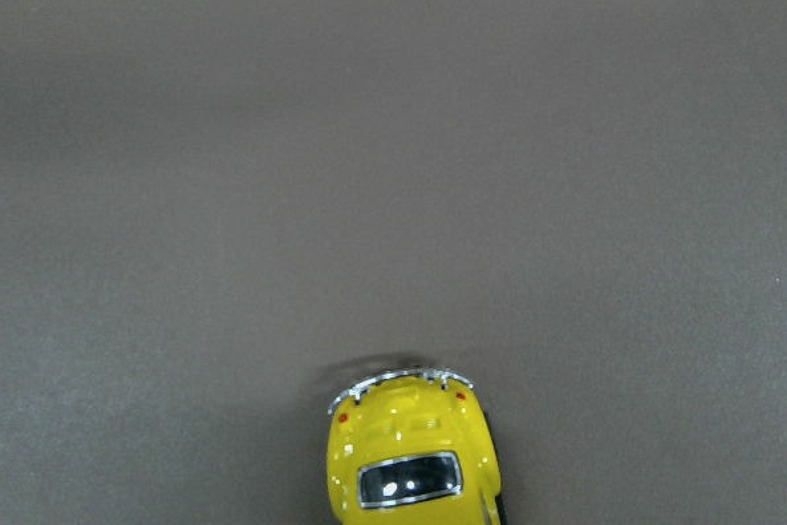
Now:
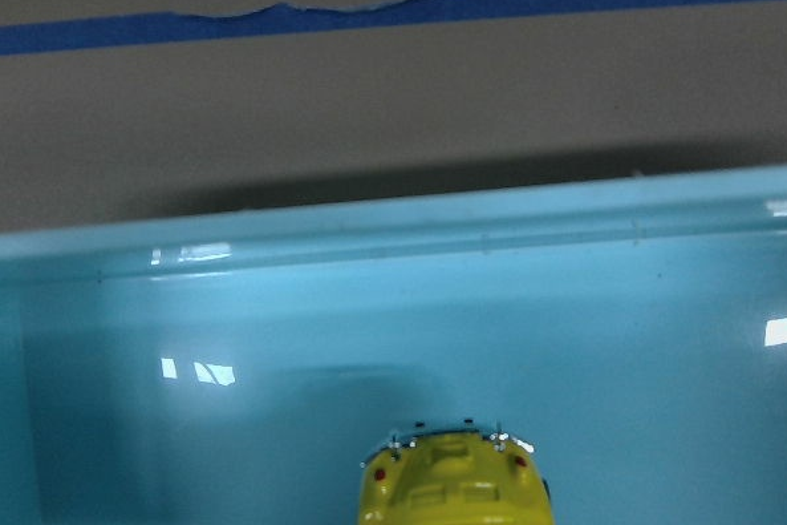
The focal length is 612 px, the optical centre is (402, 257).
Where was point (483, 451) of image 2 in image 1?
moved
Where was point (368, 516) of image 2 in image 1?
moved
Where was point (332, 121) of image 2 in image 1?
out of view
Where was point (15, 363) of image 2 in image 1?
out of view
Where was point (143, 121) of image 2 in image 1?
out of view
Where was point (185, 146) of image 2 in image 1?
out of view
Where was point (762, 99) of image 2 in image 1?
out of view
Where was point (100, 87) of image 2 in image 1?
out of view
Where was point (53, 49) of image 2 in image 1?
out of view
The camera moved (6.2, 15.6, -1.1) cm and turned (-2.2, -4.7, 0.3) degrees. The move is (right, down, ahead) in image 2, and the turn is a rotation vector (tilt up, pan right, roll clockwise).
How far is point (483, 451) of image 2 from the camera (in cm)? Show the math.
In image 1: it moved, so can't triangulate
Estimated depth ≈ 13.9 cm
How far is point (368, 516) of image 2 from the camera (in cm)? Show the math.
In image 1: it moved, so can't triangulate
Estimated depth ≈ 13.4 cm
